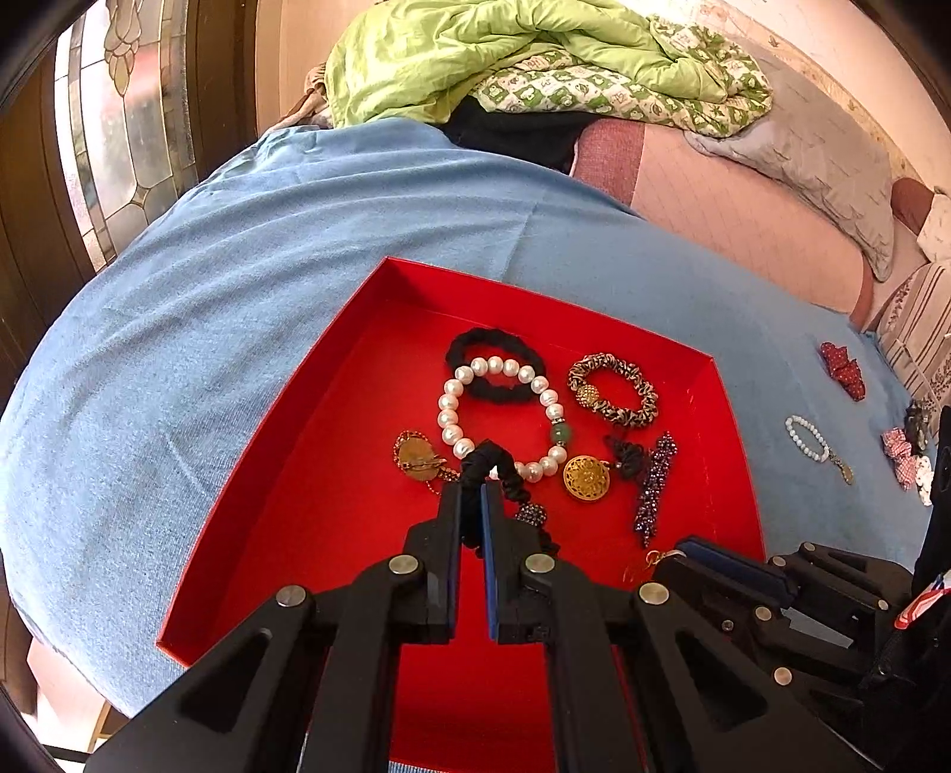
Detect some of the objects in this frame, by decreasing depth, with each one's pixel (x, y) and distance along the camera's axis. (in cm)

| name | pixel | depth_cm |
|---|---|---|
| gold button hair tie | [586, 395] | 20.4 |
| dark purple beaded hair clip | [654, 481] | 17.1 |
| white pearl bracelet | [453, 435] | 17.1 |
| red tray | [317, 496] | 14.7 |

